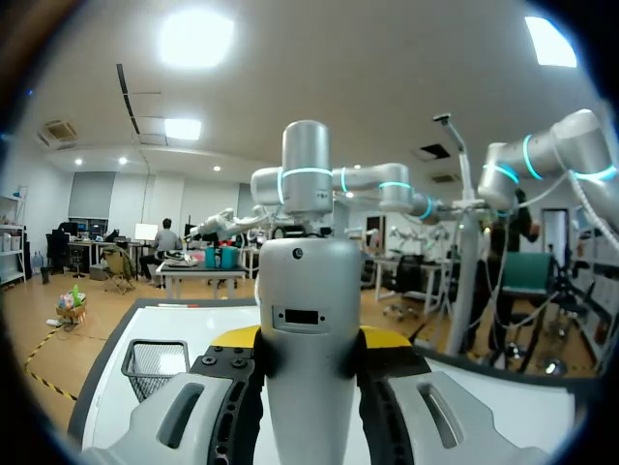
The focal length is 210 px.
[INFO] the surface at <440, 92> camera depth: 142 cm
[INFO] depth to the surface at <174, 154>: 303 cm
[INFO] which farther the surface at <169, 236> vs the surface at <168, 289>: The surface at <169, 236>
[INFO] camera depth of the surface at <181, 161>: 338 cm
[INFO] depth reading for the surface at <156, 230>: 353 cm
